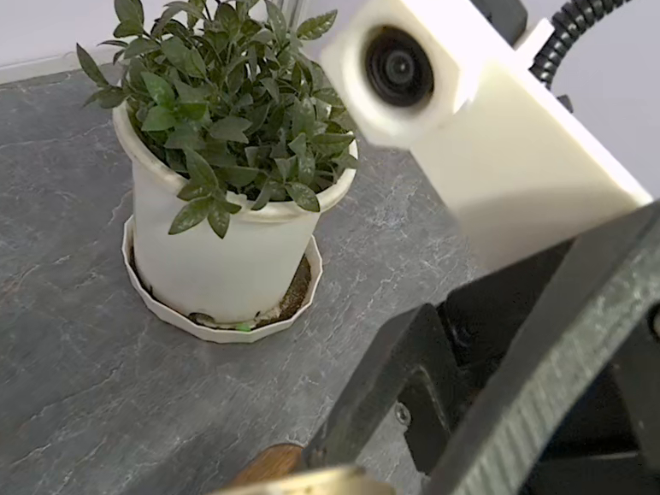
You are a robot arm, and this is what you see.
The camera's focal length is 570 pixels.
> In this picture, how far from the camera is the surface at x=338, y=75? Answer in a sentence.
Relative to the camera, the surface at x=338, y=75 sits at a depth of 5.2 inches.
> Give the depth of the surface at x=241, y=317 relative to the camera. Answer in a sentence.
Along the camera's viewing axis, the surface at x=241, y=317 is 18.5 inches out.
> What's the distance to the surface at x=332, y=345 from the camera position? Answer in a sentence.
In camera coordinates, the surface at x=332, y=345 has a depth of 19.5 inches.
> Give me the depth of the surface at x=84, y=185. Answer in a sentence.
The range from the camera to the surface at x=84, y=185 is 20.9 inches.
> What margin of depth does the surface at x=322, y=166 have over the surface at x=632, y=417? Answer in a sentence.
The offset in depth of the surface at x=322, y=166 relative to the surface at x=632, y=417 is 11.7 inches.
